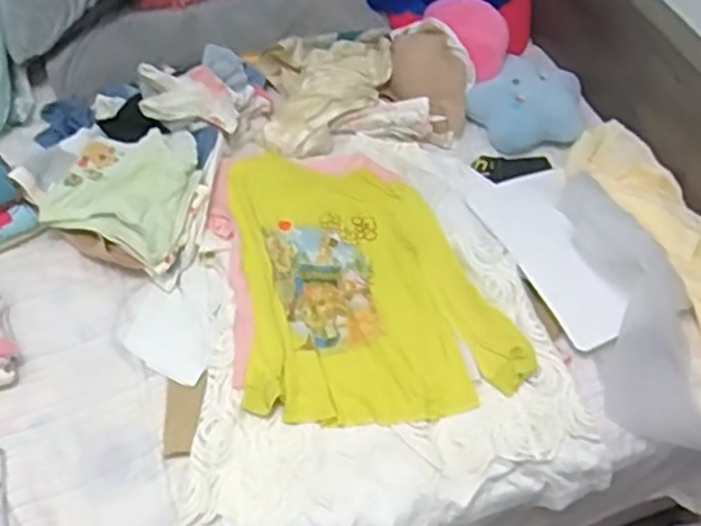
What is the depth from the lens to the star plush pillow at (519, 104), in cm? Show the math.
Opposite edges: (467, 104), (581, 104)
Physical size across the line of sight ≈ 20.4 cm
Apparent size = 581 − 467 = 114 px
Focal length ≈ 750 px
Depth = focal length × physical size ÷ apparent size = 750 × 20.4 ÷ 114 = 134.2 cm
